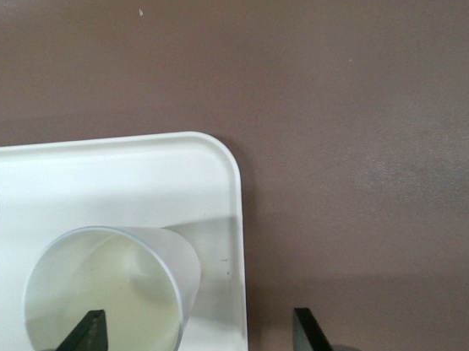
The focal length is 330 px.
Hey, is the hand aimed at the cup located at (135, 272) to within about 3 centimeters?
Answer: No
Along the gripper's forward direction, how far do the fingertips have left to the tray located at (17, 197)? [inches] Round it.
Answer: Roughly 3 inches
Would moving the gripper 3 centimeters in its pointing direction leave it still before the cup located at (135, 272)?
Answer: Yes
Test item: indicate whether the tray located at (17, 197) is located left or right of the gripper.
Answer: Left
